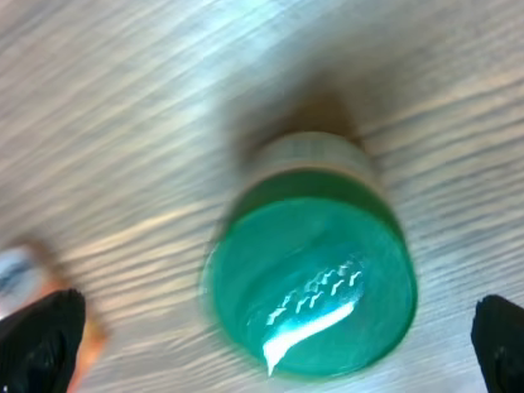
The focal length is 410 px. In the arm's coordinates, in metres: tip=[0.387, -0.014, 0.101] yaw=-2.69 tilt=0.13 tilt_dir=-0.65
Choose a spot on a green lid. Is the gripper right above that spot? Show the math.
Green lid: pixel (309, 286)
Spot straight below the gripper: (285, 259)
Gap right in the image ≈ 0.007 m
Gap up in the image ≈ -0.007 m
Image right, in the arm's axes = (cos(yaw), sin(yaw)) = (cos(-2.69), sin(-2.69)) = (-0.900, -0.436)
Image up, in the arm's axes = (-sin(yaw), cos(yaw)) = (0.436, -0.900)
Move = gap right * image right + gap up * image up = 0.007 * (-0.900, -0.436) + (-0.007) * (0.436, -0.900) = (-0.009, 0.003) m
New position = tip + move = (0.387, -0.014) + (-0.009, 0.003) = (0.378, -0.011) m
Length of the move = sqrt((-0.009)^2 + 0.003^2) = 0.009 m
Lined up (within 0.02 m)? 0.009 < 0.02, so yes
